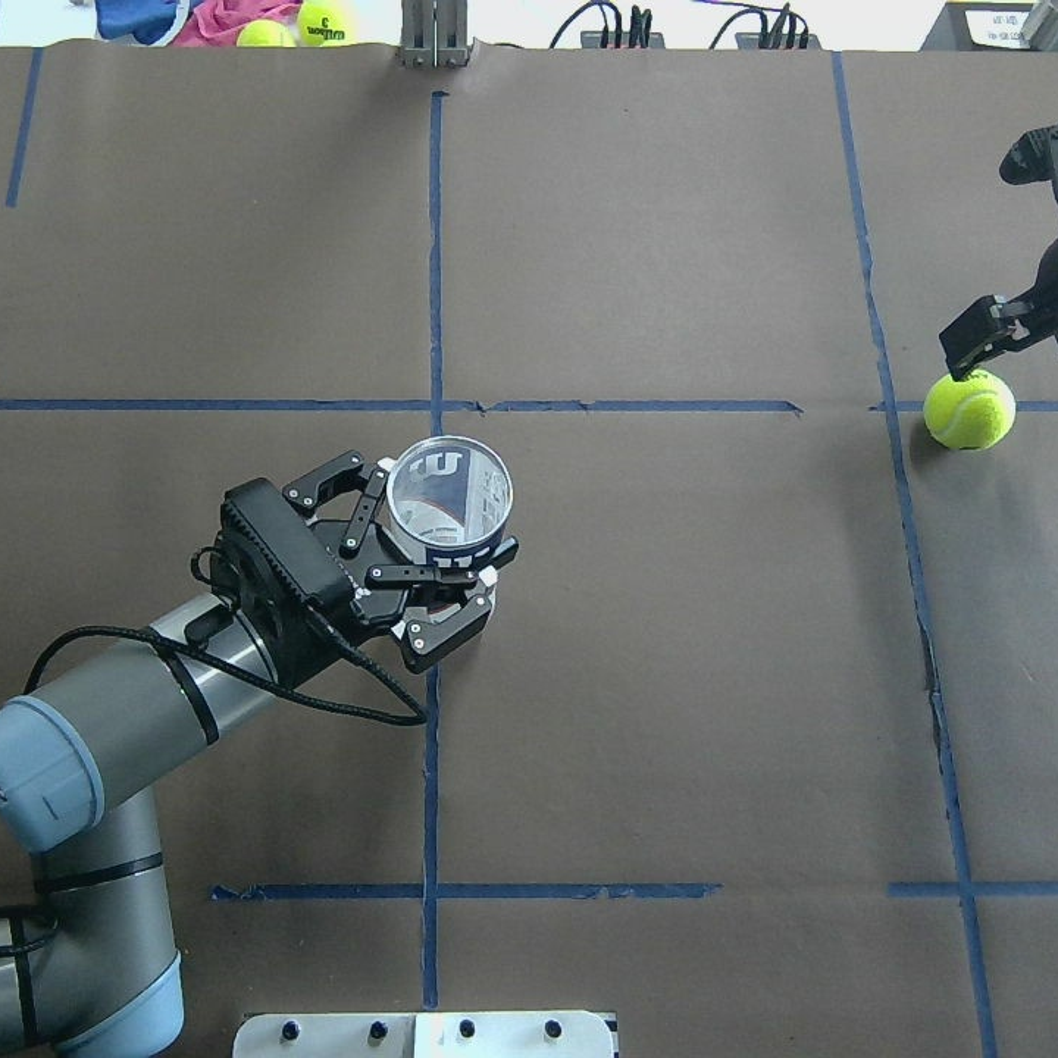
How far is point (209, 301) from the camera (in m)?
0.935
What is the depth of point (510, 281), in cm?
94.4
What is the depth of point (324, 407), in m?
0.896
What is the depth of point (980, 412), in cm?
83.2
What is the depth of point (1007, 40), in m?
1.084
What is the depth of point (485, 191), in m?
0.980
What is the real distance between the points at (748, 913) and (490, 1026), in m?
0.206
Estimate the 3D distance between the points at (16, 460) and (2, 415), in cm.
4.7
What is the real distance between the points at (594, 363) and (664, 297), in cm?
9.7
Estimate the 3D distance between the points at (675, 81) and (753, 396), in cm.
35.6
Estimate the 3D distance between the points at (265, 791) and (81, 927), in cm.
20.8
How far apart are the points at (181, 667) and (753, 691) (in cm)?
47.0
